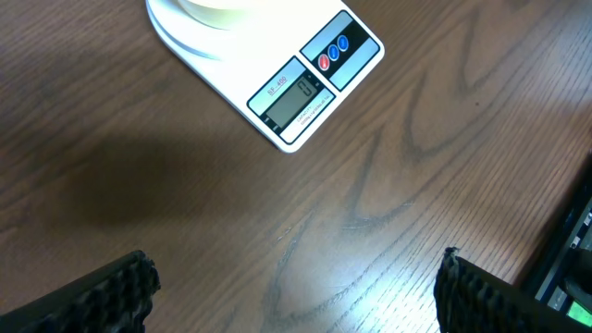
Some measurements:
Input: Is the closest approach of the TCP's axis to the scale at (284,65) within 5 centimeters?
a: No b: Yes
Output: b
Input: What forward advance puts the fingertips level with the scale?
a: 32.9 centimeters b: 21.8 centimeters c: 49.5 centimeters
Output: b
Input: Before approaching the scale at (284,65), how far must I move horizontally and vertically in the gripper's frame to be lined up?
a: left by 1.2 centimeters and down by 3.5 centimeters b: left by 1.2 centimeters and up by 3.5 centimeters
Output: b
